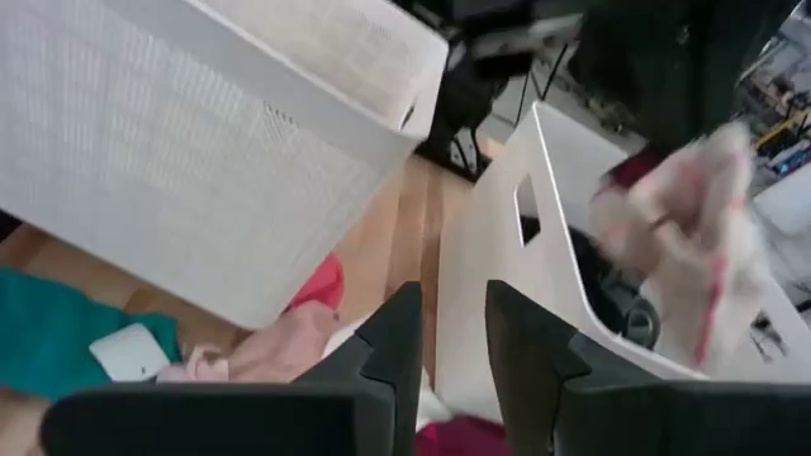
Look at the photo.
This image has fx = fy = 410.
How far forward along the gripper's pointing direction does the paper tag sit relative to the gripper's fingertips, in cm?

14.9 cm.

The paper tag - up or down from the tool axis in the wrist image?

Down.

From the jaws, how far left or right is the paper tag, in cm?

21.6 cm left.

